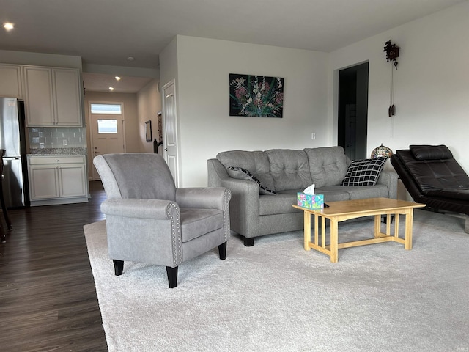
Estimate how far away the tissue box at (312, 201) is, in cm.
283.0
